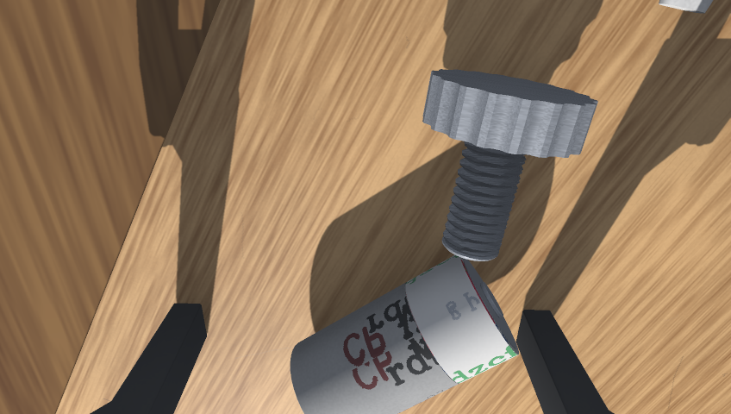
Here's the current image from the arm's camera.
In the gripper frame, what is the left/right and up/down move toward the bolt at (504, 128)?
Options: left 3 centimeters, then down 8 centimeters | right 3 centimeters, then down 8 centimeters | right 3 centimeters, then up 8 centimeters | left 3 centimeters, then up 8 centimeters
right 3 centimeters, then up 8 centimeters
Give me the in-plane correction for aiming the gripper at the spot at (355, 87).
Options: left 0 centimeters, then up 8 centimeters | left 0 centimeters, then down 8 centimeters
left 0 centimeters, then up 8 centimeters
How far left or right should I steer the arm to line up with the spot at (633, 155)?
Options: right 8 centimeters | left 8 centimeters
right 8 centimeters
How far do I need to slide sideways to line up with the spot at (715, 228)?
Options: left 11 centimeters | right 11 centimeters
right 11 centimeters
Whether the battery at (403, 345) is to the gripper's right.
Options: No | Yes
Yes
